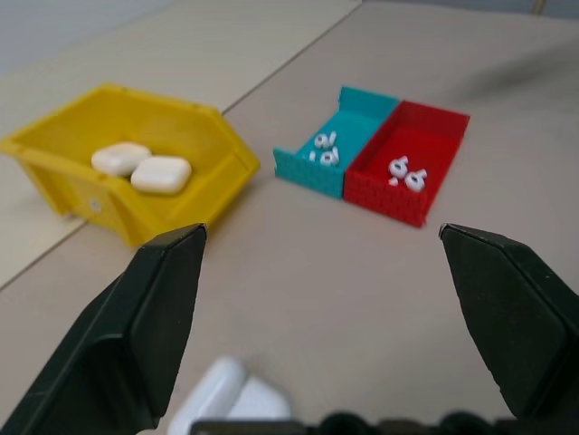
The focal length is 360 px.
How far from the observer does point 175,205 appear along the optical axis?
12.39 inches

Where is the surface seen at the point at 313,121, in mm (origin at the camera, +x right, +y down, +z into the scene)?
(27, -110, 407)

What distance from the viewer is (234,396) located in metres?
0.173

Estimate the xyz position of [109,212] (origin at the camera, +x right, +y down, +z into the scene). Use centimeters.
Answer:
(-12.2, -0.4, 24.1)

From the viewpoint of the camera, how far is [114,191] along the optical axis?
0.218 m

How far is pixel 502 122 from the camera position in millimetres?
382

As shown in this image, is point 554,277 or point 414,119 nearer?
point 554,277

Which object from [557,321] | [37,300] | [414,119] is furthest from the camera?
[414,119]

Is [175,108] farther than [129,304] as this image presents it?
Yes

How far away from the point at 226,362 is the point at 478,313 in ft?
0.448

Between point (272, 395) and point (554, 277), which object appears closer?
point (554, 277)

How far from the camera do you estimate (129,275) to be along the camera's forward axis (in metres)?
0.069

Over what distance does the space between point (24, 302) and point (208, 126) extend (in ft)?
0.613

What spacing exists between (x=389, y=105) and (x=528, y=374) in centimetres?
35.2

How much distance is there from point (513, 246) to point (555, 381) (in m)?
0.027

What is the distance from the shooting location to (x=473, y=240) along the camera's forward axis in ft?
0.278

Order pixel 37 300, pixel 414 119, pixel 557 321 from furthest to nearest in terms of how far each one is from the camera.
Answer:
1. pixel 414 119
2. pixel 37 300
3. pixel 557 321

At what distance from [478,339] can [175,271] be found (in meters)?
0.071

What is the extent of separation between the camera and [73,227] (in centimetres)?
30.1

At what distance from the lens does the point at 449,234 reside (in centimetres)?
9.3

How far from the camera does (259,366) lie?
0.207 meters

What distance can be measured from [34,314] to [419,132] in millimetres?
374

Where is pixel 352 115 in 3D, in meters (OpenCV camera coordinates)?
(0.071, -0.117, 0.404)
